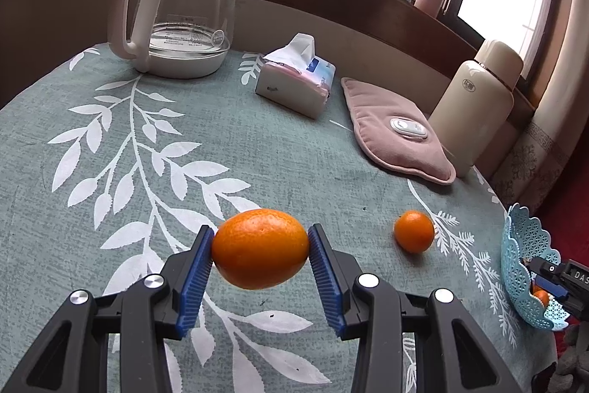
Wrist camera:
[request] If image x increased to the left instead, would the x of the small orange located at (260, 248) minus the x of the tall cream flask be positive or negative?
[reply] positive
[request] To move the view from the tissue pack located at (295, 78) over to the tall cream flask, should the camera pan right or left?
[reply] right
[request] Would a computed width ratio of the tissue pack over the small orange located at (260, 248) above one be a mistake?
[reply] no
[request] If the items were listed from top to bottom as they appear in the image, would the small orange located at (260, 248) come after the tissue pack?
[reply] yes
[request] Suppose the small orange located at (260, 248) were placed in the tall cream flask's spot. Would it appear smaller in the camera image than it does now?
[reply] yes
[request] After a quarter turn clockwise of the image, which of the small orange located at (260, 248) or the tall cream flask lies closer to the right edge?
[reply] the tall cream flask
